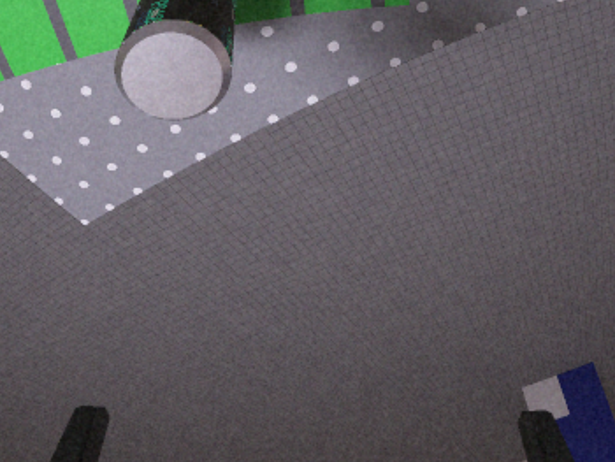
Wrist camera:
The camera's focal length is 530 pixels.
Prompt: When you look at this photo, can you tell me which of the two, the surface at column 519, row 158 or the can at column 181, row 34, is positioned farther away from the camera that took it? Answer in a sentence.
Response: My answer is the surface at column 519, row 158.

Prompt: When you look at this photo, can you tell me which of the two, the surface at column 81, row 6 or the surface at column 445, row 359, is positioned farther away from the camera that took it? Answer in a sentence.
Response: My answer is the surface at column 445, row 359.

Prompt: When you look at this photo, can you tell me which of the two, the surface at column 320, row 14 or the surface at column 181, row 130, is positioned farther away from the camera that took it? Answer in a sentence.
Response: My answer is the surface at column 181, row 130.

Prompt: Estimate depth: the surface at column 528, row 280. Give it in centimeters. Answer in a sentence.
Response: I'd estimate 176 cm.

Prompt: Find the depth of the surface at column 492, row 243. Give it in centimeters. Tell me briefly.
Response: 158 cm, roughly.

